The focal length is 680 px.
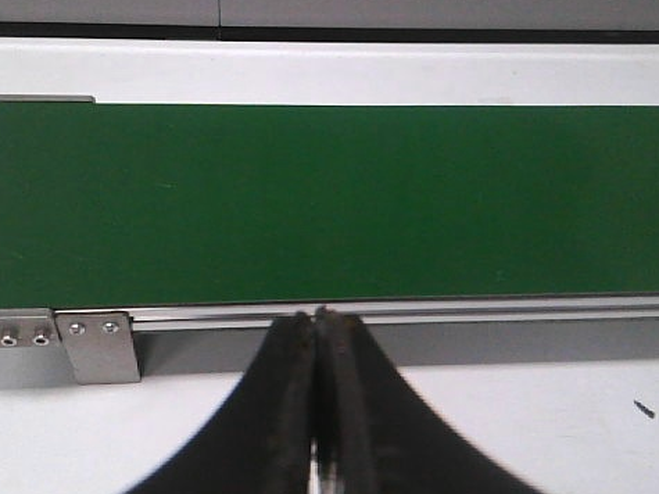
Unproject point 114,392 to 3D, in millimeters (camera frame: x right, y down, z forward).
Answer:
(-117, 78, 373)

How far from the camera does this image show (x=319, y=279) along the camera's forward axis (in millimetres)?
348

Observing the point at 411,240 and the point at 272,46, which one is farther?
the point at 272,46

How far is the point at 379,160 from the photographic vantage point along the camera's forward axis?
405 millimetres

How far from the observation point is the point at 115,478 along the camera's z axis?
34.6 cm

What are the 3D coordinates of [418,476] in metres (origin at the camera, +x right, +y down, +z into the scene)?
(0.009, 0.023, 0.071)

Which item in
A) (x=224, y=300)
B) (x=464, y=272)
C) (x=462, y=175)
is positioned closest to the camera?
(x=224, y=300)

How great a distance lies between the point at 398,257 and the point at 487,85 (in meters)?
0.267

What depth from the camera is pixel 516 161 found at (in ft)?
1.360

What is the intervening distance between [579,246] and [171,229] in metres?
0.221

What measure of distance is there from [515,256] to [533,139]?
0.320ft

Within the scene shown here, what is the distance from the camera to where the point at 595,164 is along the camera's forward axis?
41.8 centimetres

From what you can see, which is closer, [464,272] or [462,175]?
[464,272]

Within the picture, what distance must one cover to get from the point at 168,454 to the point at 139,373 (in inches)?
1.80

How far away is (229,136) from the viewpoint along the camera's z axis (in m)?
0.406

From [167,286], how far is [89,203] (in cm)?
7.1

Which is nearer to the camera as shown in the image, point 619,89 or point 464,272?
point 464,272

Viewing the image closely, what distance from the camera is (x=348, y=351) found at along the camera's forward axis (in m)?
0.102

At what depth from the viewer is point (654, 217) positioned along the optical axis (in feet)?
1.296

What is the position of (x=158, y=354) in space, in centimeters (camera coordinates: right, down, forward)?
(-9.7, 6.1, 39.0)

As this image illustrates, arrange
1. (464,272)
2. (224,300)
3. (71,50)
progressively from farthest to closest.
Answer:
1. (71,50)
2. (464,272)
3. (224,300)

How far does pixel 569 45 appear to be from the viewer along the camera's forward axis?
0.612 meters

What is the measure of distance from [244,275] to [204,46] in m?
0.295
